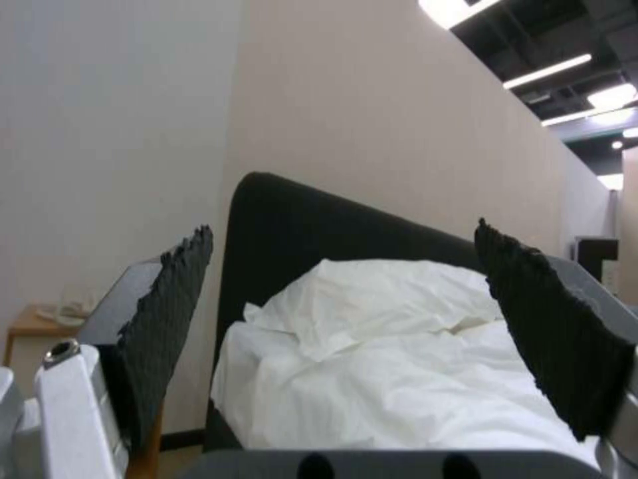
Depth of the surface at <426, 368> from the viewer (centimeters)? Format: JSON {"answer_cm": 50.9}
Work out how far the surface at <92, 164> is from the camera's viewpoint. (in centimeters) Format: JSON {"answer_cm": 109.9}
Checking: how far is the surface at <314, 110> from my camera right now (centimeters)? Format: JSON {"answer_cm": 164.3}
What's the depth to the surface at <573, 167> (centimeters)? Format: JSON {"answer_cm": 381.6}
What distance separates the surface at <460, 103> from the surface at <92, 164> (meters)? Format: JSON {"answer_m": 2.319}
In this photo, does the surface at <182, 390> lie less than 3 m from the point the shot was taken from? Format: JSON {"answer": true}
